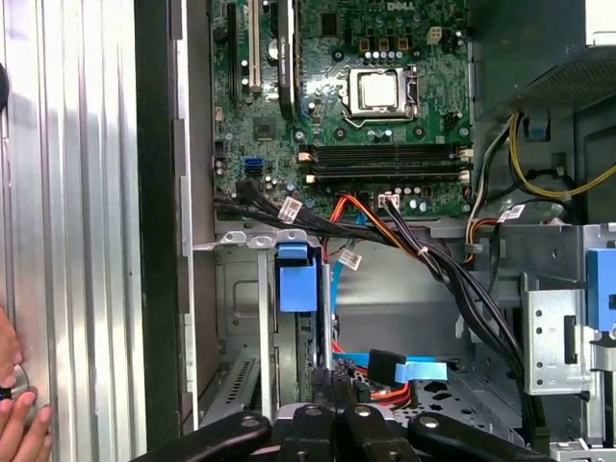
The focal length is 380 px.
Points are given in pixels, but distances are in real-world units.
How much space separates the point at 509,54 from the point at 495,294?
0.635 ft

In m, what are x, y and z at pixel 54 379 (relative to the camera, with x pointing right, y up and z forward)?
(-0.257, -0.146, 0.381)

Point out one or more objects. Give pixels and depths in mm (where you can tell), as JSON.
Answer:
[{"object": "disk", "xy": [295, 279], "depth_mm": 222}, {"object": "blue data cable", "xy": [423, 369]}]

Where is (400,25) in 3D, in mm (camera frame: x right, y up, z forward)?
(88, 199, 359)

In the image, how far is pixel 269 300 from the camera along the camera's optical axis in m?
0.224

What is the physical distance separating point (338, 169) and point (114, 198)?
0.223 metres

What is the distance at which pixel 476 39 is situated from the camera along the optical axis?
1.181ft

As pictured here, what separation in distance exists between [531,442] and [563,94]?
10.23 inches

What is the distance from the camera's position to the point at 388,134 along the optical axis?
353 millimetres

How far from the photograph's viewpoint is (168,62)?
0.203 meters

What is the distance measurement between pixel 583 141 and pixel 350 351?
11.91 inches

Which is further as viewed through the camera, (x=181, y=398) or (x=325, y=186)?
(x=325, y=186)

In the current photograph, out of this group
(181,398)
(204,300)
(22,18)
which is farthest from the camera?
(22,18)

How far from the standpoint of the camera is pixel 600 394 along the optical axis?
22.1cm

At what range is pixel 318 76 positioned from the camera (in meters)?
0.359

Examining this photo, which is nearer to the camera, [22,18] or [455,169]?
[455,169]

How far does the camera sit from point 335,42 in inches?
14.14

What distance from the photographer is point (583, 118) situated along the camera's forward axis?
1.180ft
